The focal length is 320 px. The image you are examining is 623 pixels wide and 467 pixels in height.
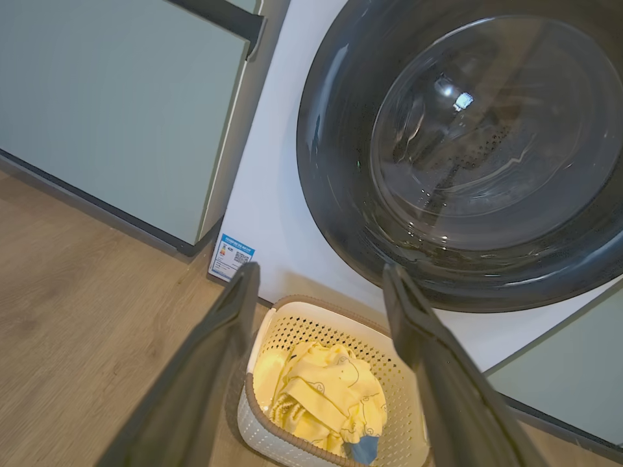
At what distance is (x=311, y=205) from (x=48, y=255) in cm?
54.4

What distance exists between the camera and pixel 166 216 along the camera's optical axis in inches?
24.17

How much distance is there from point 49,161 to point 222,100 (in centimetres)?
41.8

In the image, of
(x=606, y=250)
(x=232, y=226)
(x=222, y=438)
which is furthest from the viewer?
(x=232, y=226)

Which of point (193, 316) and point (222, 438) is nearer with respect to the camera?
point (222, 438)

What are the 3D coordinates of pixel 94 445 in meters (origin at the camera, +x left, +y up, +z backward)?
(0.300, -0.294, -0.436)

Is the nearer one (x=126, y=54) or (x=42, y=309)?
(x=126, y=54)

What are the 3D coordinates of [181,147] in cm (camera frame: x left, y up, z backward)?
(21.0, 13.8, -51.5)

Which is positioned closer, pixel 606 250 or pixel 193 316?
pixel 606 250

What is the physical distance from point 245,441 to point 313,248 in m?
0.308

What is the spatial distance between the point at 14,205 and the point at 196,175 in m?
0.473

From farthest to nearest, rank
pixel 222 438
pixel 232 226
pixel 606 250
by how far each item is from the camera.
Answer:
pixel 232 226, pixel 222 438, pixel 606 250

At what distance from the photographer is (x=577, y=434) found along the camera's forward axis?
0.727m

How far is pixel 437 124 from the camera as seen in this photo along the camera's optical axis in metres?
0.411

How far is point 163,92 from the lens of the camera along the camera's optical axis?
468 mm

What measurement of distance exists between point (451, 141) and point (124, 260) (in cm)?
65.8

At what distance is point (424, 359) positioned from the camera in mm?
73

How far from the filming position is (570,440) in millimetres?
739

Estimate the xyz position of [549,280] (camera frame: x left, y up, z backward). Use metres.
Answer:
(-0.334, -0.067, -0.433)

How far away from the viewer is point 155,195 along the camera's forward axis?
1.937ft

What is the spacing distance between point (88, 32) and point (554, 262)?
736 millimetres

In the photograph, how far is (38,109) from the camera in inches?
21.59

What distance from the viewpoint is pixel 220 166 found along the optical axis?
1.703 feet
